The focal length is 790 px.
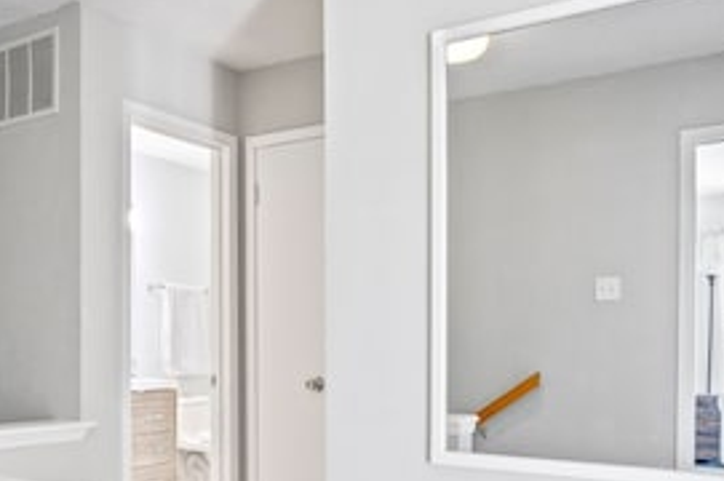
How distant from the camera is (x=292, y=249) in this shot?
3.56 metres

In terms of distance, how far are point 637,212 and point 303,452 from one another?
204 cm

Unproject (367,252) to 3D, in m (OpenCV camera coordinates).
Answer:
(0.01, 0.04, 2.24)

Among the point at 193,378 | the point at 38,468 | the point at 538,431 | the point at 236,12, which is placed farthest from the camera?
the point at 193,378

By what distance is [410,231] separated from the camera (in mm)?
2180

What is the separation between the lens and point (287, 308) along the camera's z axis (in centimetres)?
355

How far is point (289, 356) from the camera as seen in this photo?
352 centimetres

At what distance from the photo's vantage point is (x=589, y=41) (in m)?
2.03

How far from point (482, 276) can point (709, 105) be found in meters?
0.65

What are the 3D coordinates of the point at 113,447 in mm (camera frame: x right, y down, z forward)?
(-1007, 839, 3047)

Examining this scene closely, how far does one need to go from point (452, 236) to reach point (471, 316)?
0.22m

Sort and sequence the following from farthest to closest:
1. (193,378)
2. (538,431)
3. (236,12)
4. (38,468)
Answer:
(193,378), (236,12), (38,468), (538,431)

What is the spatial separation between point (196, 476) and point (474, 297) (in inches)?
162

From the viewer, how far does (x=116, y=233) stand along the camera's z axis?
316 centimetres

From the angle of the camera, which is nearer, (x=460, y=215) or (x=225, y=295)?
(x=460, y=215)

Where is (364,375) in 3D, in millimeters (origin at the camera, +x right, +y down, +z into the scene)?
(4, 389, 2209)

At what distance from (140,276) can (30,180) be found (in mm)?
2544

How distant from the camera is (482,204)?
2.12 metres

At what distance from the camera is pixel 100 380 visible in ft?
9.94

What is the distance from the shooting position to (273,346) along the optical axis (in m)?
3.57

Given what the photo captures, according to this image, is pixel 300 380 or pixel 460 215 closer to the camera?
pixel 460 215

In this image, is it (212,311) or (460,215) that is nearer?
(460,215)

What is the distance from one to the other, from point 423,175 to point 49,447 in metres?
1.72
